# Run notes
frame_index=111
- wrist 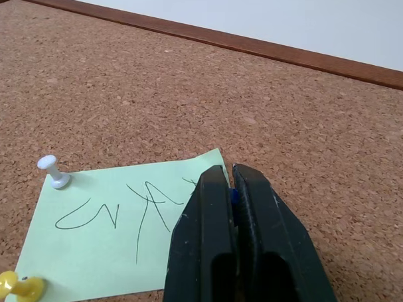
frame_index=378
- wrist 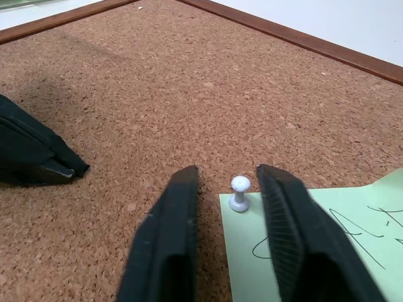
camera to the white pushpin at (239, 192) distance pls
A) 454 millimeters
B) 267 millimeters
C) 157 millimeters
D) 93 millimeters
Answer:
D) 93 millimeters
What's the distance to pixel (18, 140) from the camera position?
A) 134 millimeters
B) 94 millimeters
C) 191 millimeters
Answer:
B) 94 millimeters
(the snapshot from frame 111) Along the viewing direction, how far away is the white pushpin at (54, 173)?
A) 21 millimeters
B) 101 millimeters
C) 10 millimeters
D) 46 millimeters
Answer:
B) 101 millimeters
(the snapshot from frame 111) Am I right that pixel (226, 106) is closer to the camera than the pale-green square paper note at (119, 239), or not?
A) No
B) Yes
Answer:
A) No
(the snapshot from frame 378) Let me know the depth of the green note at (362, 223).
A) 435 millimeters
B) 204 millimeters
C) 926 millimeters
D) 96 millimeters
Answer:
D) 96 millimeters
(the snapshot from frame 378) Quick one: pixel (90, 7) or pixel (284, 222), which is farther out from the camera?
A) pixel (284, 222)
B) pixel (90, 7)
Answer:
B) pixel (90, 7)
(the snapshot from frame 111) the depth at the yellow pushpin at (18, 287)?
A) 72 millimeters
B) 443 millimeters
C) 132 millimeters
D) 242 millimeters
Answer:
A) 72 millimeters
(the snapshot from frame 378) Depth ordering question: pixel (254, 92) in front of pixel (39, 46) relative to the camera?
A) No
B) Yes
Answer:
B) Yes
